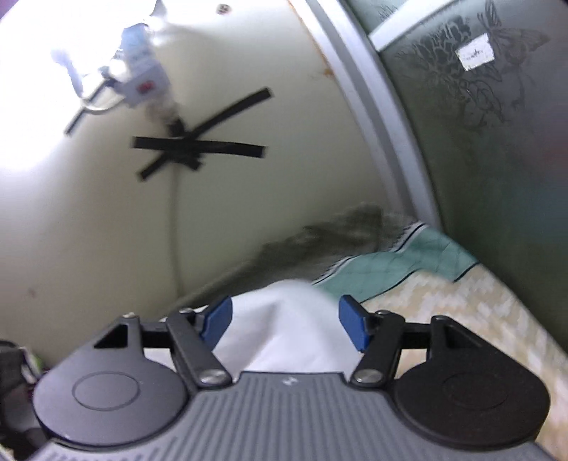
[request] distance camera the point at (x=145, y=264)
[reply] That's 39.4 centimeters.
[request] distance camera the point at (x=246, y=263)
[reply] That's 38.4 centimeters.
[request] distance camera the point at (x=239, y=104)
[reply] That's 34.7 centimeters.
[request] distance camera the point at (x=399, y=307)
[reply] That's 21.7 centimeters.
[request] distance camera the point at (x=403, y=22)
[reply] That's 17.0 centimeters.
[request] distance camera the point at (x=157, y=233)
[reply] That's 38.3 centimeters.
